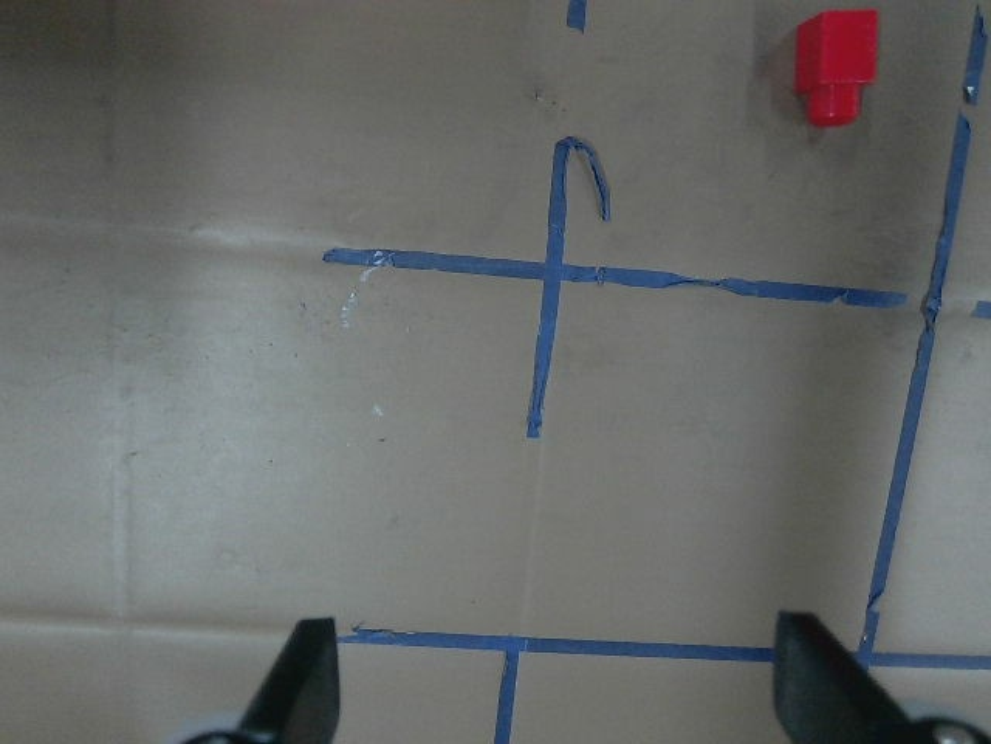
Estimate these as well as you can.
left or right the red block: right
